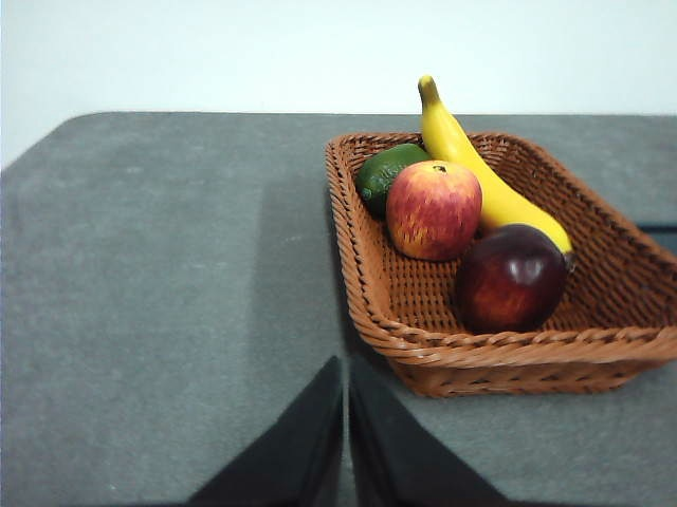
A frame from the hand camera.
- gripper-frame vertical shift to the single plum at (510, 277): Down: 3.4 cm.
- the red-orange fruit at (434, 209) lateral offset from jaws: Right: 5.9 cm.
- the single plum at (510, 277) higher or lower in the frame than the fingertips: Higher.
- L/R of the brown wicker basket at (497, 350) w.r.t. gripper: Right.
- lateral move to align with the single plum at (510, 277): Right: 8.9 cm.
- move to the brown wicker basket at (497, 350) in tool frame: Right: 6.6 cm, down: 4.4 cm, forward: 8.1 cm.
